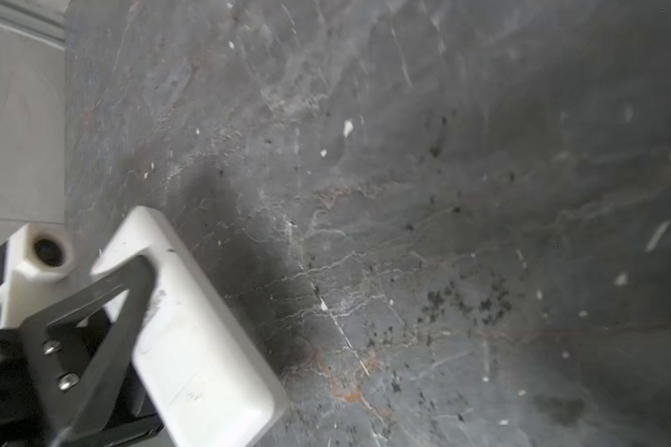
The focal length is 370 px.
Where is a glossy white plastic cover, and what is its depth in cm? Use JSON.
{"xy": [214, 388], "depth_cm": 15.9}
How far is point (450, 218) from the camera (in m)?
0.137
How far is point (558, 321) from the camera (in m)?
0.113
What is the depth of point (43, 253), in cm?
23.8
